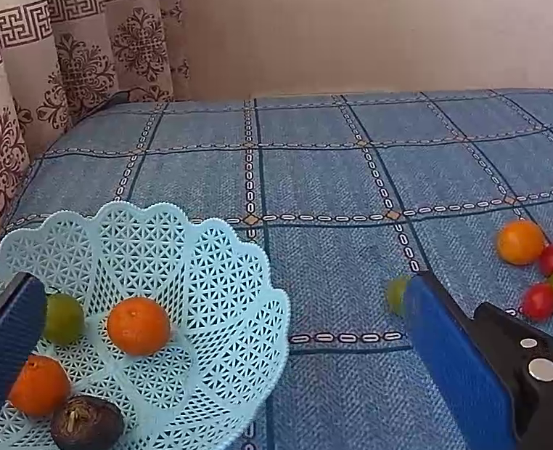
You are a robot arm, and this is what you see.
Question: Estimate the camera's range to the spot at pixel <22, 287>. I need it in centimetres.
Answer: 9.5

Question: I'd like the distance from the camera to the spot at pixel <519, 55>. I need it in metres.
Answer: 1.154

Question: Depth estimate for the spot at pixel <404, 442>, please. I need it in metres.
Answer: 0.232

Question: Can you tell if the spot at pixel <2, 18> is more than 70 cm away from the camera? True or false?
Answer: false

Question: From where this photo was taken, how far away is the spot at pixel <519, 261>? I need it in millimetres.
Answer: 328

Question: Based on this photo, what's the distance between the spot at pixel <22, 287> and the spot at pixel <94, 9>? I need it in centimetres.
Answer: 63.2

